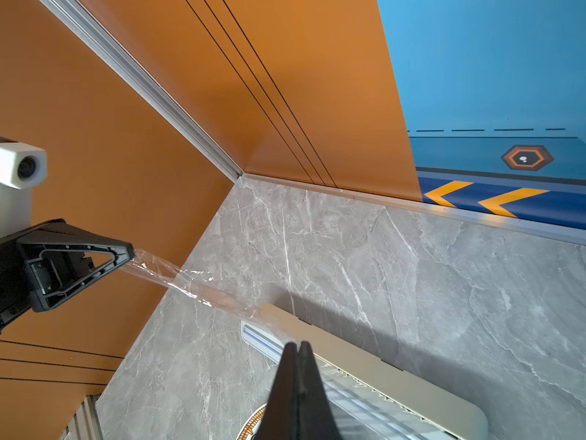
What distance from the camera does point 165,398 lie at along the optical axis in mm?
553

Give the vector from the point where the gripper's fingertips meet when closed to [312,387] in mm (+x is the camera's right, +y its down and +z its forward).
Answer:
(3, -4, -25)

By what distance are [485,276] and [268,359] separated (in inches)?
15.16

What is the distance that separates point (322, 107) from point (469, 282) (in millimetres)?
341

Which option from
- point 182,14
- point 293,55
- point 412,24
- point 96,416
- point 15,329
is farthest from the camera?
point 96,416

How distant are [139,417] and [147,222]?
1.434ft

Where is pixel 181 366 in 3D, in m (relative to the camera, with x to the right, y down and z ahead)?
(-0.256, 0.310, 0.574)

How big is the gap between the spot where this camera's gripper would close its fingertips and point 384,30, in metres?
0.311

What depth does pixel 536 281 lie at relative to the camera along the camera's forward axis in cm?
32.5

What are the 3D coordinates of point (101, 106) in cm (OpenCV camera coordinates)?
(-45.9, -25.3, 59.2)

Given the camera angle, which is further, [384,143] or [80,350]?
[80,350]

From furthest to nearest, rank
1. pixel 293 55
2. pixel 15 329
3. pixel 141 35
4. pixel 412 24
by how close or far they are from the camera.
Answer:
1. pixel 15 329
2. pixel 141 35
3. pixel 293 55
4. pixel 412 24

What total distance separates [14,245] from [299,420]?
0.275 meters

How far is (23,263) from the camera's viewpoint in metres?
0.212

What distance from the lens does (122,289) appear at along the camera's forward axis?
27.67 inches

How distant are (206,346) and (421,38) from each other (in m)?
0.634

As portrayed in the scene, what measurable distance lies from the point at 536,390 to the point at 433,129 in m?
0.316

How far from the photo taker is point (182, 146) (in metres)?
0.739

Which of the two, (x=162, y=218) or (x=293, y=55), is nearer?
(x=293, y=55)

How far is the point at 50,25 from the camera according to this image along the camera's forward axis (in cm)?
50.9

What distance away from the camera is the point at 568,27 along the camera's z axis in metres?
0.192

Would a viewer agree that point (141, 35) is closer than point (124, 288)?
Yes

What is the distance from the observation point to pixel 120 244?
0.774 feet

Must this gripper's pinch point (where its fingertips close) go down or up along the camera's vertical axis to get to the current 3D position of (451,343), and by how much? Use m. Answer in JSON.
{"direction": "down", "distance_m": 0.111}

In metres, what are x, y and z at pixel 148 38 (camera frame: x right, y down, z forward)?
(-0.293, -0.343, 0.496)

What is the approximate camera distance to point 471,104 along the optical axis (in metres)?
0.282

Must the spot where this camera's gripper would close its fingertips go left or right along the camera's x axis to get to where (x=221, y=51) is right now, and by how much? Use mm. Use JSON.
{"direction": "left", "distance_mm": 126}
